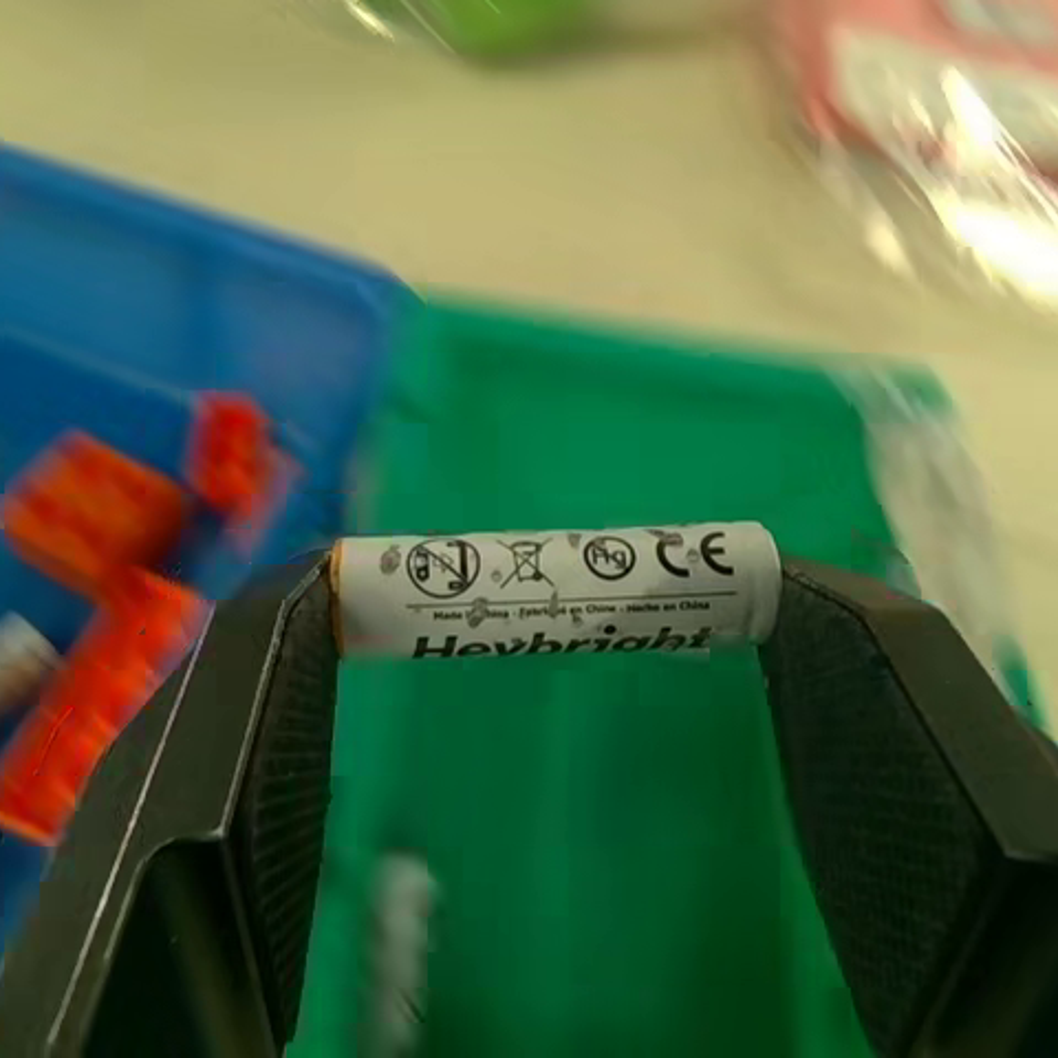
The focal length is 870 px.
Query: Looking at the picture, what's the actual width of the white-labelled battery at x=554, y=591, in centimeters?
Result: About 1.3 cm.
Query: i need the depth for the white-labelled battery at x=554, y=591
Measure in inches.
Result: About 3.6 in.
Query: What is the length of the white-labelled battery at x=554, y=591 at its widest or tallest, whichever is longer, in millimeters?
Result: About 46 mm.
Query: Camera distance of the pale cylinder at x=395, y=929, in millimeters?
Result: About 152 mm.
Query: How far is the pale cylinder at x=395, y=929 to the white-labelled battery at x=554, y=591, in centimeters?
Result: About 9.0 cm.
